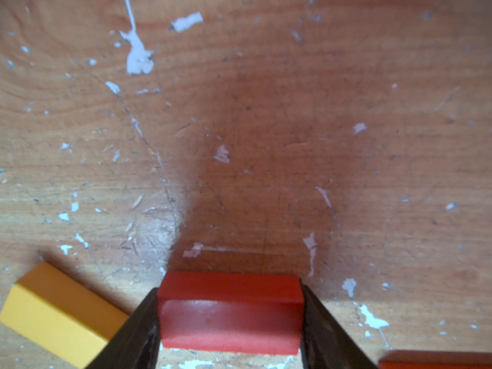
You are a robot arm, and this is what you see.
With respect to the gripper, is the orange block at pixel [59, 309] located on the left or on the right?
Answer:
Left.
